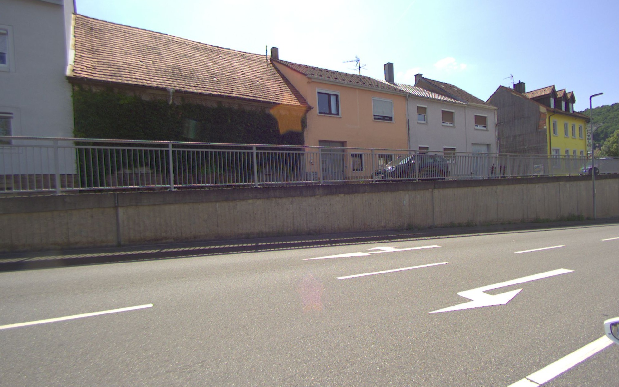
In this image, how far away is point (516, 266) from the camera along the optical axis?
676 cm

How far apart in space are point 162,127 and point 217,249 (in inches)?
337

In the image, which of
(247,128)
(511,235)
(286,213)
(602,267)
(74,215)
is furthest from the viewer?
(247,128)

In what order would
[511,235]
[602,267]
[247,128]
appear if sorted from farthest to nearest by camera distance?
[247,128], [511,235], [602,267]

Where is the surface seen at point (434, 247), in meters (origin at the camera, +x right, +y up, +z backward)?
(3.53, -1.43, -9.15)

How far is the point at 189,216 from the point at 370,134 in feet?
50.9

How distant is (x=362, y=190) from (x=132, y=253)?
7.87 meters

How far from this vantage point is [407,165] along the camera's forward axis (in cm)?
1350

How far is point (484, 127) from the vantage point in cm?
2960

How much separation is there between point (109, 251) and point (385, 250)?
684 cm

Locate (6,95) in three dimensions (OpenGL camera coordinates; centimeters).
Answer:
(-1121, 355, -1165)

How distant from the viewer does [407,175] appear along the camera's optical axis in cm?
1348

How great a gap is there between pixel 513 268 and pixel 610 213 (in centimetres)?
2570

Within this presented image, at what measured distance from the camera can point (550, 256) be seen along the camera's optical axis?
7.95 metres

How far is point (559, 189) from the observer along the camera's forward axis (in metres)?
20.5

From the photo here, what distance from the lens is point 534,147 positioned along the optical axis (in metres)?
37.2

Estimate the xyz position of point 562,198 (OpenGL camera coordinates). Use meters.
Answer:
(16.33, -0.17, -20.72)

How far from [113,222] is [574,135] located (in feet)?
172

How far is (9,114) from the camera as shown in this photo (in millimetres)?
11697

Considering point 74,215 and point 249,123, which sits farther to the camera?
point 249,123

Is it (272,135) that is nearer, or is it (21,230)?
(21,230)

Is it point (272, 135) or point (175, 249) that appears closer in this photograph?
point (175, 249)

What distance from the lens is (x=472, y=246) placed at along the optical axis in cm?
938
